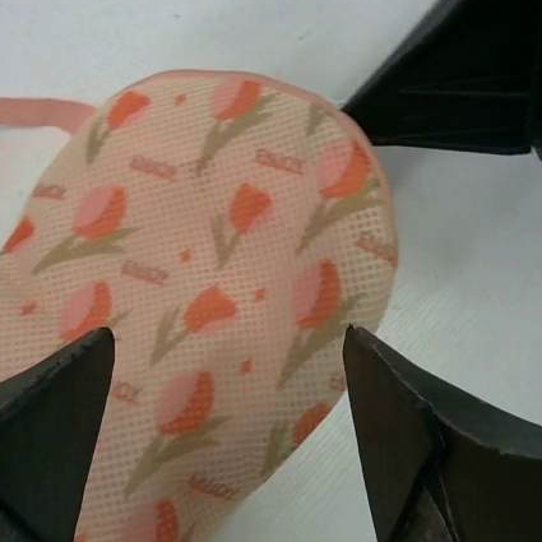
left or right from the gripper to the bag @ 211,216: Left.
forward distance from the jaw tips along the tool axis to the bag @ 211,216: 8 cm.
